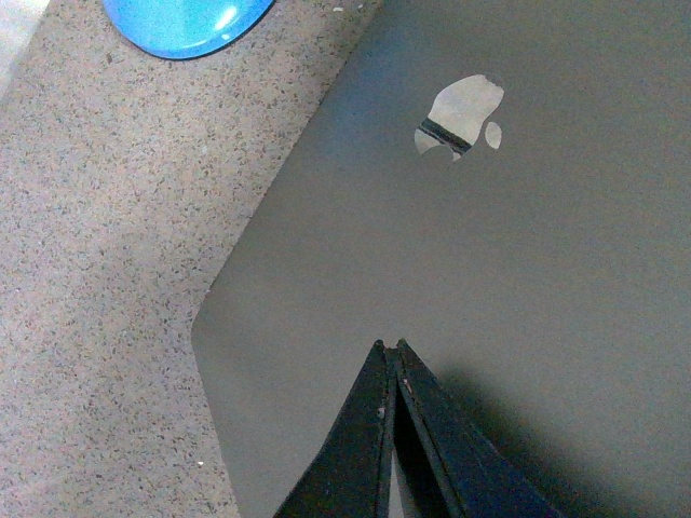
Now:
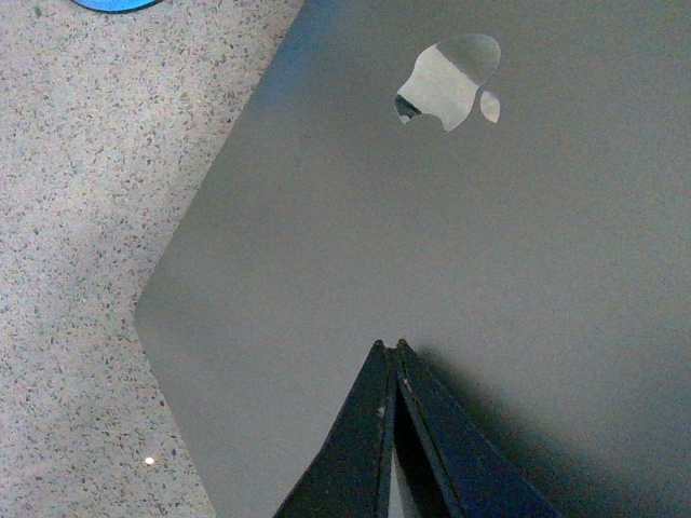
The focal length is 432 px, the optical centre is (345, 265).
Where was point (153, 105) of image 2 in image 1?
[211, 142]
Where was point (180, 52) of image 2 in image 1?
[236, 95]
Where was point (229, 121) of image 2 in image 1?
[279, 158]
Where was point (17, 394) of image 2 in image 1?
[81, 399]
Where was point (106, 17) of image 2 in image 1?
[170, 64]
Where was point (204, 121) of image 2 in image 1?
[257, 157]
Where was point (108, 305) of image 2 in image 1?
[166, 321]
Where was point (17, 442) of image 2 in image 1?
[80, 443]
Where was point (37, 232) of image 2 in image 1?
[102, 253]
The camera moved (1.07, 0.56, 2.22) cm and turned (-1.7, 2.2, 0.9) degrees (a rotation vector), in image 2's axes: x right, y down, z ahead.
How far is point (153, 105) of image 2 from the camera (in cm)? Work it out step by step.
In image 1: (211, 142)
Lens distortion: small
Without the rotation = (211, 142) rotated by (1.7, -2.2, -0.9) degrees = (189, 129)
Parallax in x = 189 - 153 = 36 px
Pixels from centre = 189 - 345 = -156 px
Depth = (focal length · move right - pixels from centre · move ahead) / parallax = (432 · 1.07 - (-156) · 2.22) / 36 = (462.24 - (-346.32)) / 36 = 808.56 / 36 = 22.5 cm
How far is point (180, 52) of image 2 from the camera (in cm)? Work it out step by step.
In image 1: (236, 95)
Lens distortion: small
Without the rotation = (236, 95) rotated by (1.7, -2.2, -0.9) degrees = (214, 80)
Parallax in x = 214 - 180 = 34 px
Pixels from centre = 214 - 345 = -131 px
Depth = (focal length · move right - pixels from centre · move ahead) / parallax = (432 · 1.07 - (-131) · 2.22) / 34 = (462.24 - (-290.82)) / 34 = 753.06 / 34 = 22.1 cm
